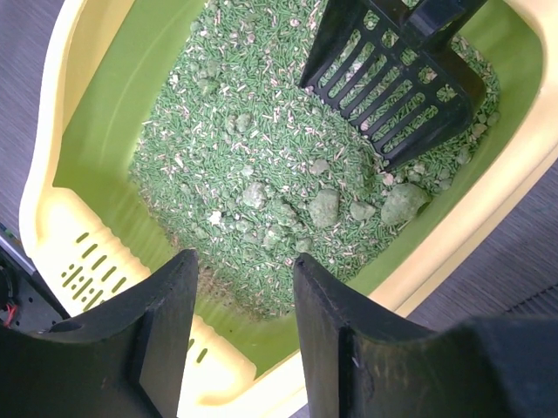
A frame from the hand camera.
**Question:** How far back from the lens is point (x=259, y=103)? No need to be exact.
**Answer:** Approximately 0.30 meters

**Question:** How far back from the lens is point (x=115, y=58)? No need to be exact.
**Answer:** Approximately 0.26 meters

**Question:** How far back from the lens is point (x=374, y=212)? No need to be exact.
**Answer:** Approximately 0.29 meters

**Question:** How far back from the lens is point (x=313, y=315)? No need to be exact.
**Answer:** Approximately 0.10 meters

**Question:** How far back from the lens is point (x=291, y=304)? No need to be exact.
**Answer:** Approximately 0.33 meters

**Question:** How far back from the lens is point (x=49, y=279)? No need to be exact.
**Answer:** Approximately 0.29 meters

